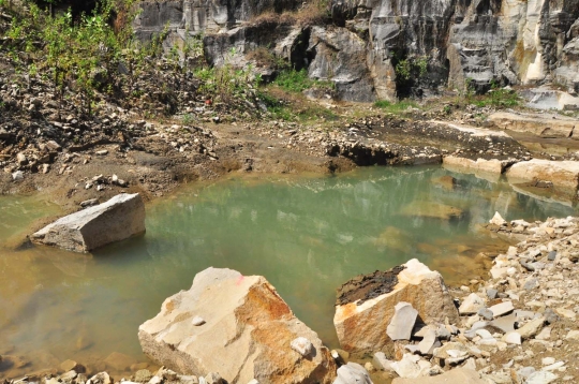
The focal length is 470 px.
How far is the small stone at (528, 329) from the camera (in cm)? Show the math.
Edges: (520, 336), (545, 319)
Physical span ≈ 24.5 cm
Span in pixels = √((545 − 520)² + (336 − 319)²) = 30 px
Distance = focal length × physical span / span in pixels = 470 × 24.5 / 30 = 383.8 cm
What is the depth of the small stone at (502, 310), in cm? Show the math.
Edges: (489, 310), (512, 302)
Physical span ≈ 22.0 cm
Span in pixels = √((512 − 489)² + (310 − 302)²) = 24 px
Distance = focal length × physical span / span in pixels = 470 × 22.0 / 24 = 430.8 cm
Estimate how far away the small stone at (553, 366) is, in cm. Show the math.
Edges: (543, 369), (565, 363)
Physical span ≈ 15.6 cm
Span in pixels = √((565 − 543)² + (369 − 363)²) = 23 px
Distance = focal length × physical span / span in pixels = 470 × 15.6 / 23 = 318.8 cm
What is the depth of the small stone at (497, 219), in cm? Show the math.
Edges: (492, 216), (505, 225)
Physical span ≈ 26.0 cm
Span in pixels = √((505 − 492)² + (225 − 216)²) = 16 px
Distance = focal length × physical span / span in pixels = 470 × 26.0 / 16 = 763.8 cm
